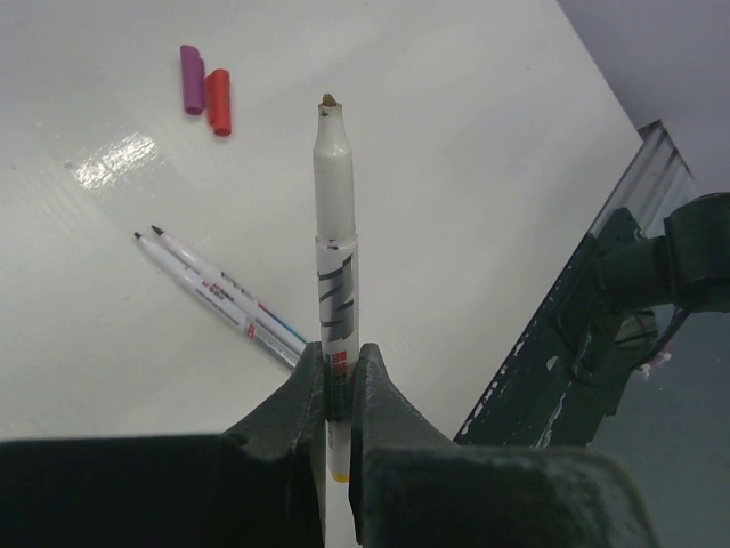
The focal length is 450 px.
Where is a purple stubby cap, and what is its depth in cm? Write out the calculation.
Location: (191, 62)
Endpoints: (191, 45), (195, 114)
Size in pixels = √((195 - 191)² + (114 - 45)²) = 69 px
True size ≈ 4.4 cm
Distance = focal length · true size / size in pixels = 450 · 4.4 / 69 = 28.7 cm
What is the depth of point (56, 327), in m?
0.214
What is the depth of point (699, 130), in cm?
57.2
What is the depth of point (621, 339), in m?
0.443
